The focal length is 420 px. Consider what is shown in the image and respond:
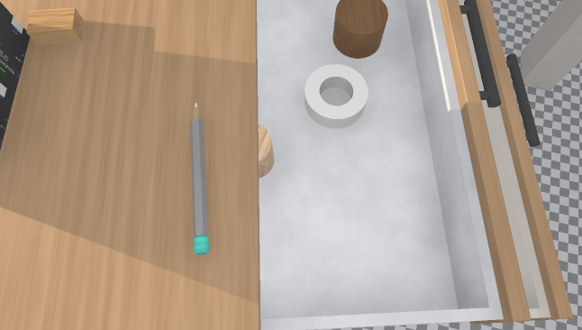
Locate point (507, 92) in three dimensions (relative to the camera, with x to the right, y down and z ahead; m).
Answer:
(0.227, -0.076, 0.434)

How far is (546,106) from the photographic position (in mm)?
1640

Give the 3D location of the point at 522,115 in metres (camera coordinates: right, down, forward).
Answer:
(0.261, -0.055, 0.464)

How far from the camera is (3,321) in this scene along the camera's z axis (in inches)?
10.11

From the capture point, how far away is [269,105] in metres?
0.412

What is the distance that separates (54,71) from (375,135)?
10.73 inches

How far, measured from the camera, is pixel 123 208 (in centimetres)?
28.2

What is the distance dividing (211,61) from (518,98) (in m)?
0.353

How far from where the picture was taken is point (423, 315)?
0.280 metres

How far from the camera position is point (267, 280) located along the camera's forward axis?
0.349 m

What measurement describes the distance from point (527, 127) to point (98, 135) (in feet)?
1.403

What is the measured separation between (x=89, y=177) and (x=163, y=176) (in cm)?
5.0

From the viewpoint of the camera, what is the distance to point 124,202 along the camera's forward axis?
11.15 inches

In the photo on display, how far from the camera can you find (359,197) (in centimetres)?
37.4

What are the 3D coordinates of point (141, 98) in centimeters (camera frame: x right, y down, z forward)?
(-11.0, -4.9, 31.3)

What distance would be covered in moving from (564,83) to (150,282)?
1900 millimetres

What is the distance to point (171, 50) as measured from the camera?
0.329 metres
